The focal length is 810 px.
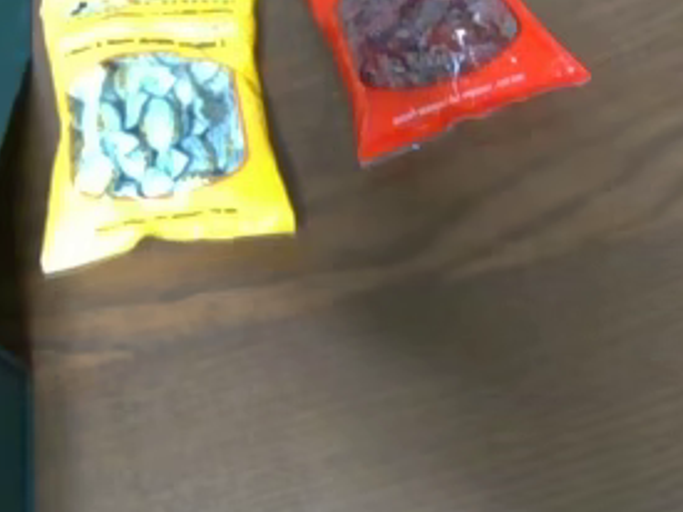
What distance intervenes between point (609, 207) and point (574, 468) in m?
0.118

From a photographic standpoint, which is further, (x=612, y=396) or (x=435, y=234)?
(x=435, y=234)

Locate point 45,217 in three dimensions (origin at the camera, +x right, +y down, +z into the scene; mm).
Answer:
(-139, -19, 376)

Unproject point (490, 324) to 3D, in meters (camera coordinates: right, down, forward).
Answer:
(0.064, 0.029, 0.352)

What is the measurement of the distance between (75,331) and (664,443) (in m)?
0.252

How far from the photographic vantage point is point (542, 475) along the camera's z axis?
330mm

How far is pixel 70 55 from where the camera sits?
378 mm

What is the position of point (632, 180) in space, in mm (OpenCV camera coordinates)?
(135, -36, 375)

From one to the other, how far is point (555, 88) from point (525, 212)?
0.192 ft

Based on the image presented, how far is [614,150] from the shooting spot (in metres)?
0.382

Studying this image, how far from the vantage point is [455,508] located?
32.6cm

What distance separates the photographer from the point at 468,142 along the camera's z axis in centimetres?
38.5

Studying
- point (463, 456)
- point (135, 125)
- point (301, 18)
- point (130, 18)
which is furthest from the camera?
point (301, 18)

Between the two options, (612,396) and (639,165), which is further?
(639,165)

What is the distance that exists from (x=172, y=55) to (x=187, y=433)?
6.83 inches

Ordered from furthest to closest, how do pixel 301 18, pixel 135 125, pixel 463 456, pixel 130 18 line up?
pixel 301 18, pixel 130 18, pixel 135 125, pixel 463 456

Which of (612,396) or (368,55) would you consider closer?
(612,396)

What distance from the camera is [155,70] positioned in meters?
0.372

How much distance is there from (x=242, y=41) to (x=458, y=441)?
8.28 inches

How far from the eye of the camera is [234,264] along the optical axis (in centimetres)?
36.6

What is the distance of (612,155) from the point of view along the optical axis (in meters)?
0.381

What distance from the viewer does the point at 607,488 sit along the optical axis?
327 millimetres

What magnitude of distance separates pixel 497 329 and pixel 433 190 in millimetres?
71
